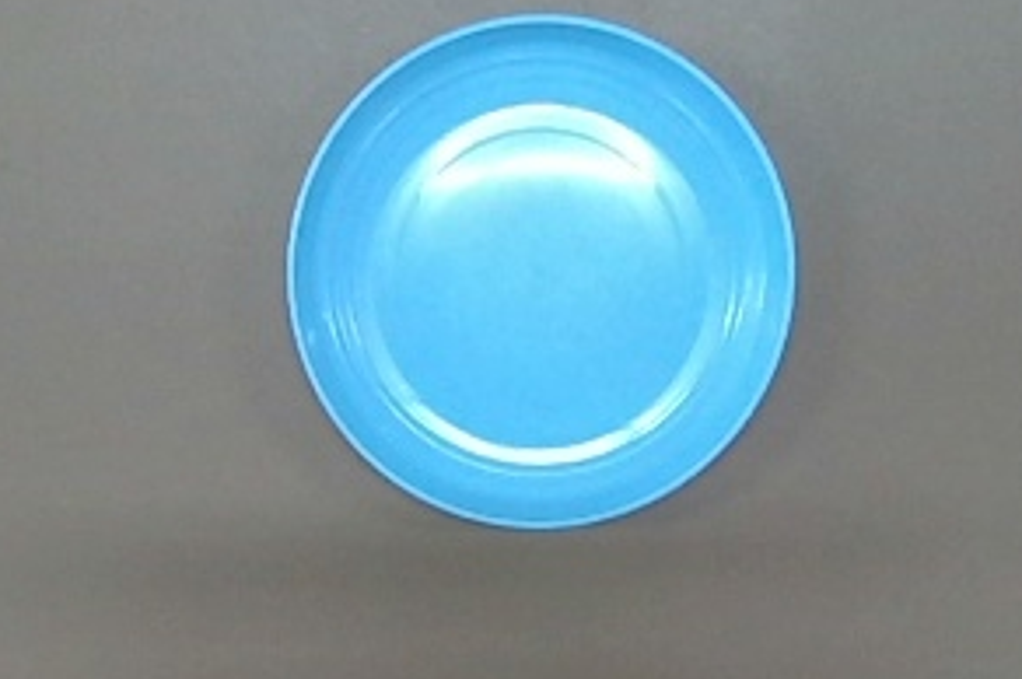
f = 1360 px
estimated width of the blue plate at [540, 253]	19 centimeters.
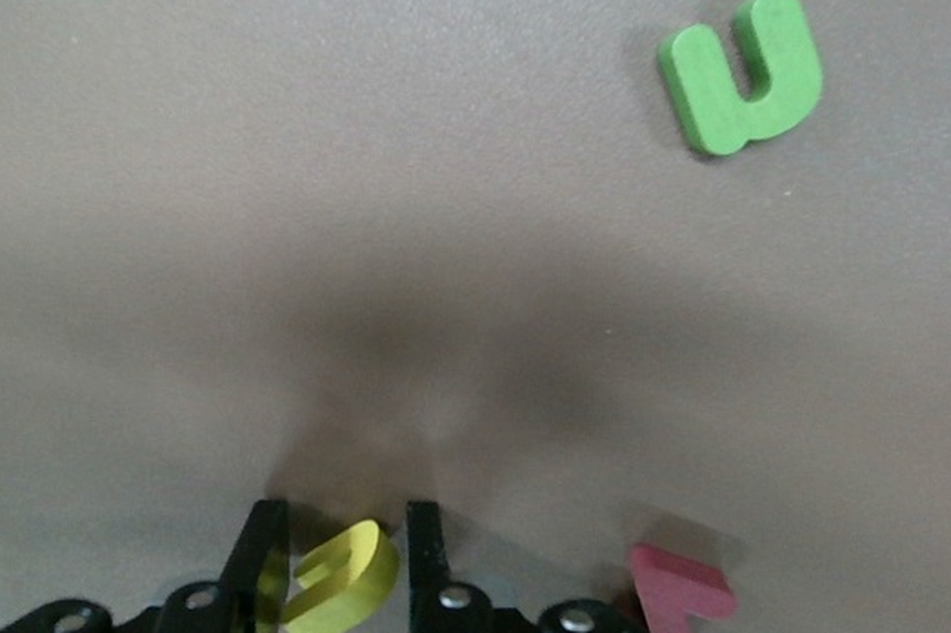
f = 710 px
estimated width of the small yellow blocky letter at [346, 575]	2 centimeters.
